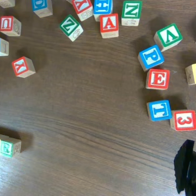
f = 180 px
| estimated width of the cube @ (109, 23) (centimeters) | 3.0 |
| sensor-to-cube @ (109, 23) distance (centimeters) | 29.9 |
